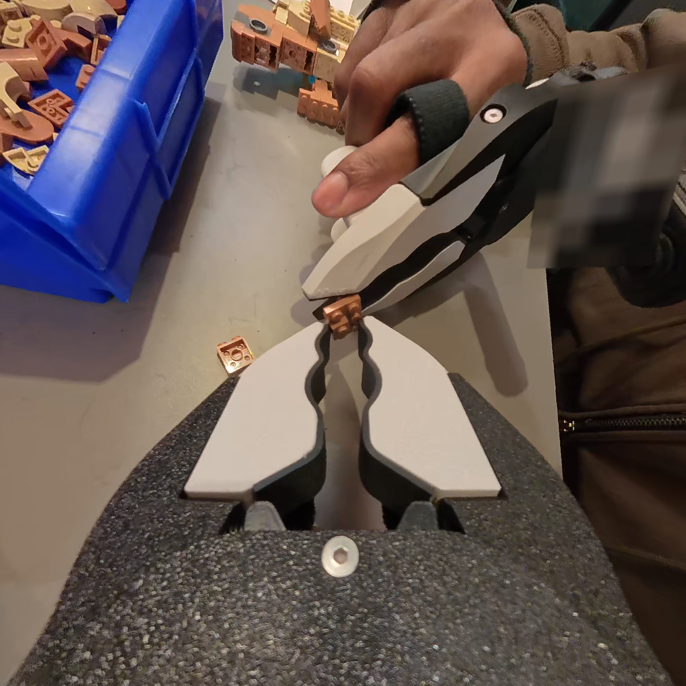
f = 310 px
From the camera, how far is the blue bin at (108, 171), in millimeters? 107 mm
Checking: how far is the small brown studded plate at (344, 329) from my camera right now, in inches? 5.3 in
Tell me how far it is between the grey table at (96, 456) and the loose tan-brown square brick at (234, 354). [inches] 3.0 in
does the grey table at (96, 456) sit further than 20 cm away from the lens Nope
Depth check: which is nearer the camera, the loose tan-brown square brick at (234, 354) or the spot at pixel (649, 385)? The loose tan-brown square brick at (234, 354)
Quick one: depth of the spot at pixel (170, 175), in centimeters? 16.2 cm
